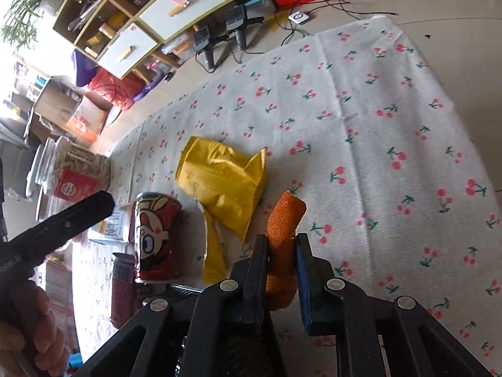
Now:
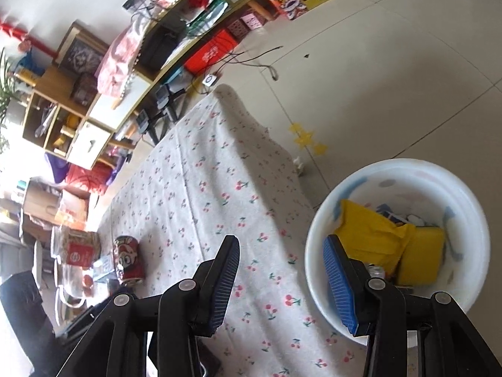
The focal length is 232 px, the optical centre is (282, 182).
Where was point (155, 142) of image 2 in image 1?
[211, 66]
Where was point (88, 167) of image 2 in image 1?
[119, 75]
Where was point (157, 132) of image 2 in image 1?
[215, 55]
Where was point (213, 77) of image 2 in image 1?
[304, 16]
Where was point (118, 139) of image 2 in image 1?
[164, 52]
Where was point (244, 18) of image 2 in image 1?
out of view
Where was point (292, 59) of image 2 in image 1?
[410, 31]
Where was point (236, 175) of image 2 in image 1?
[464, 166]
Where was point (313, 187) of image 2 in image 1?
hidden
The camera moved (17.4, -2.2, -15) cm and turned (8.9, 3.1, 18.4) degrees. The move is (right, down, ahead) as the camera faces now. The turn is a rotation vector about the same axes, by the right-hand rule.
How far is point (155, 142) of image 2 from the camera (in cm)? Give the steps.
Match in image 1: (211, 66)
Lens distortion: too large to triangulate
Depth by eye ≈ 101.2 cm
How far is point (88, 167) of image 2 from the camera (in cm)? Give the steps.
Match in image 1: (119, 75)
Lens distortion: too large to triangulate
Depth by eye ≈ 107.2 cm
